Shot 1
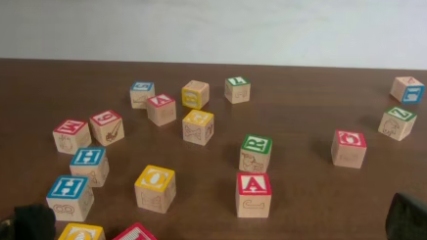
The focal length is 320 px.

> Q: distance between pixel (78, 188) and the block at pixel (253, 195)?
Close to 16.0 cm.
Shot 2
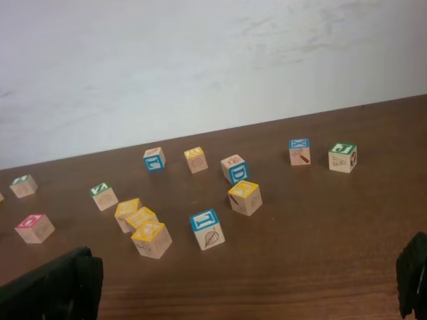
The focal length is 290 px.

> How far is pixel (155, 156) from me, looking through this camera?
53.5 cm.
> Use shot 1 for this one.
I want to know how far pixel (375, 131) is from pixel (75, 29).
Close to 55.0 cm.
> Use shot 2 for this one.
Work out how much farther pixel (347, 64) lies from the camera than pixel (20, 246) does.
I'd say 8.9 cm.
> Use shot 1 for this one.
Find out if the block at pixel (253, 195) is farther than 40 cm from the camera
no
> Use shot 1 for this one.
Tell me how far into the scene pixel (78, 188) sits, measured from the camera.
I'd estimate 29.4 cm.
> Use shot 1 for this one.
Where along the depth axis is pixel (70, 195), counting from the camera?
Depth: 28.7 cm.
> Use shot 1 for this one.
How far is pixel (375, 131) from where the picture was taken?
About 43.2 cm from the camera.
